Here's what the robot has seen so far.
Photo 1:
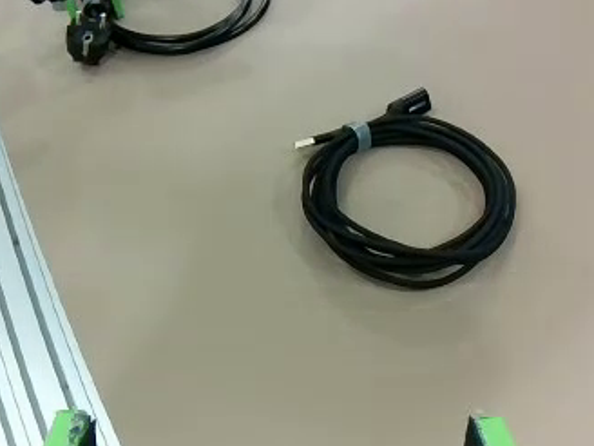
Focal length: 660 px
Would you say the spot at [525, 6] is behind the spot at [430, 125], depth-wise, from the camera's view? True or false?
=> True
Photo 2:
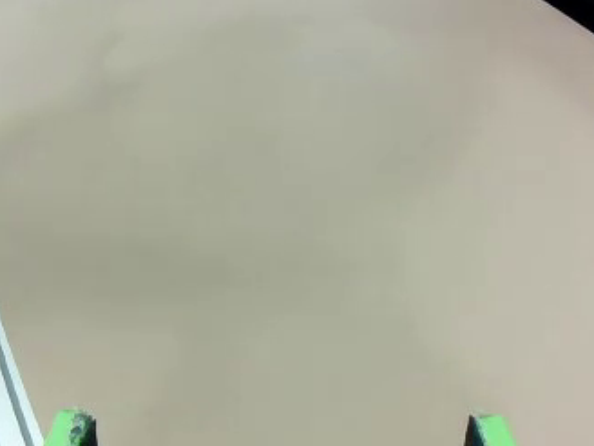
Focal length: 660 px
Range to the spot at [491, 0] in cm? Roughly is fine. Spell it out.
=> Sixty-four centimetres
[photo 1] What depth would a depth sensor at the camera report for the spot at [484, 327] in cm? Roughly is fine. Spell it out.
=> Thirty-seven centimetres
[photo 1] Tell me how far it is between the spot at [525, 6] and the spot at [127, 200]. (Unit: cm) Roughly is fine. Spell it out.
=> Thirty-nine centimetres
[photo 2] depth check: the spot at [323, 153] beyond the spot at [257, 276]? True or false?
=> True
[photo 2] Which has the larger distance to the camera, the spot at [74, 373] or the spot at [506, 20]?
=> The spot at [506, 20]
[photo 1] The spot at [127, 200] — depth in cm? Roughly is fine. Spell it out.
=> Forty-three centimetres
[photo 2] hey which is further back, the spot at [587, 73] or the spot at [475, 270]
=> The spot at [587, 73]
